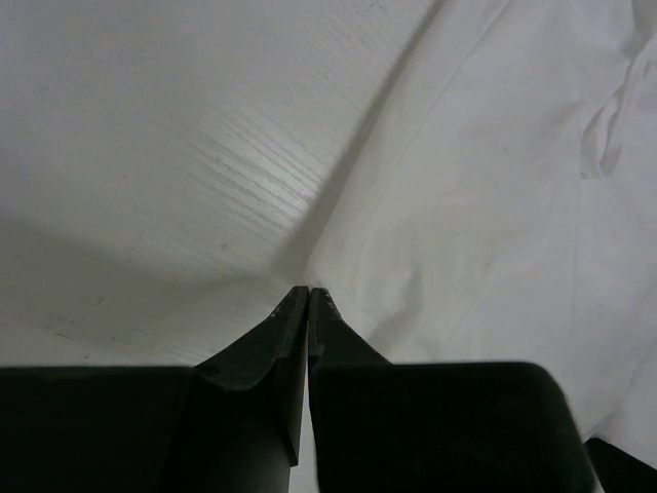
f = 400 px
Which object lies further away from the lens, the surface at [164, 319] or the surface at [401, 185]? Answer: The surface at [401, 185]
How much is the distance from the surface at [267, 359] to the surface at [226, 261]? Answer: 83 mm
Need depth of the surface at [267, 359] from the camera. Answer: 80 mm
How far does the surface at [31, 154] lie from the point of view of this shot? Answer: 123 mm
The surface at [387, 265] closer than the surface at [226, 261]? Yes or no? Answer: No
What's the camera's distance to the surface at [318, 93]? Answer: 162 mm
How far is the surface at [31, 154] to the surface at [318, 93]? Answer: 103 mm
